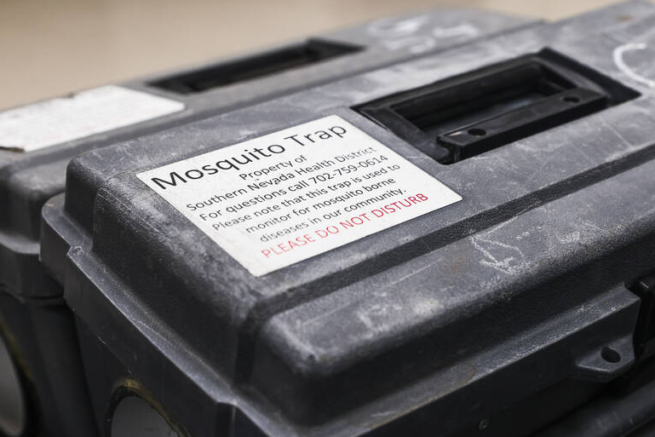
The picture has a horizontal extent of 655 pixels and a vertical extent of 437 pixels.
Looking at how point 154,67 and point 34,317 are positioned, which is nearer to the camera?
point 34,317

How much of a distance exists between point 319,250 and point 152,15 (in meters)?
2.94

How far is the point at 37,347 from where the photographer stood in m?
0.62

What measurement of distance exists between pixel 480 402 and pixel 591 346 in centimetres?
7

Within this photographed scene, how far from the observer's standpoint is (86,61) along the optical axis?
2.92 metres

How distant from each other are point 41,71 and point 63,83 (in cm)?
13

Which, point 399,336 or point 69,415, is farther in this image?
point 69,415

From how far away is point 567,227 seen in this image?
49 centimetres

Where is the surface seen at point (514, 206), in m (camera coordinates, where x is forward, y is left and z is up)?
(0.50, -0.09, 0.01)

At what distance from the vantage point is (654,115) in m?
0.58

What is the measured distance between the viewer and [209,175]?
513mm

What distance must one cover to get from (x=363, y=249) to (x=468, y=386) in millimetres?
80

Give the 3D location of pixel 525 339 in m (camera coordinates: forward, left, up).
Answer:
(0.46, -0.09, -0.06)

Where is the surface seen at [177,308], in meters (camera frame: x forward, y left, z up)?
(0.46, 0.07, -0.04)

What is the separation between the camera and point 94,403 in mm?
594

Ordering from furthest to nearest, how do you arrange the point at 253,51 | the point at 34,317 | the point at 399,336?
1. the point at 253,51
2. the point at 34,317
3. the point at 399,336

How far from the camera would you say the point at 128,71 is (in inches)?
112

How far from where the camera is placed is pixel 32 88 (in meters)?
2.74

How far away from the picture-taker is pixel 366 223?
49 cm

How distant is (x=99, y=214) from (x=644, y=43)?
1.24ft

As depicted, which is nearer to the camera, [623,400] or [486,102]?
[623,400]

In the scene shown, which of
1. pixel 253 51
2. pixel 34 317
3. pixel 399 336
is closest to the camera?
pixel 399 336

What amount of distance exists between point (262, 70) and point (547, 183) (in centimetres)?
33
